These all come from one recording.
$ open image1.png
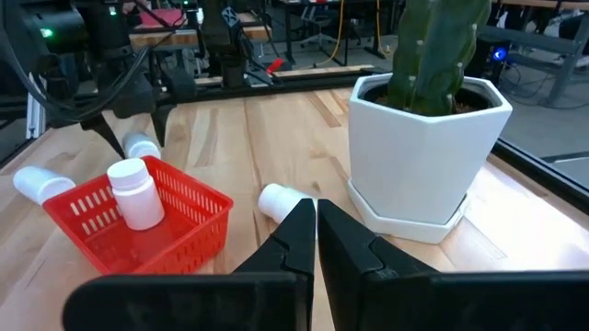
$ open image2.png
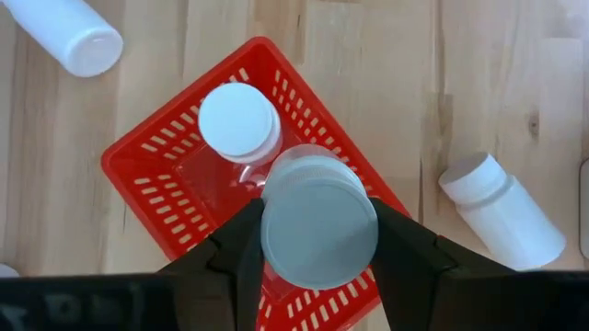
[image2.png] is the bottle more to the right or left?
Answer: right
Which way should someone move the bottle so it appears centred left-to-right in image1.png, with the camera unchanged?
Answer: right
